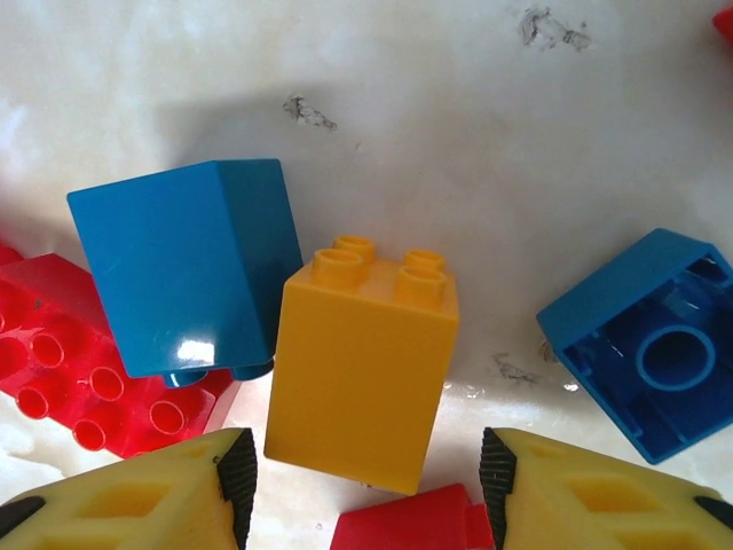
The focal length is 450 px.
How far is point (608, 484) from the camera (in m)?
0.070
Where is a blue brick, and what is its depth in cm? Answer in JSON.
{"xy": [191, 249], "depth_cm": 8.2}
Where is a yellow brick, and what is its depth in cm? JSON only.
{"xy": [370, 323], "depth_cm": 7.9}
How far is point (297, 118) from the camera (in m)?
0.103
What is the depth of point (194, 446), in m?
0.080
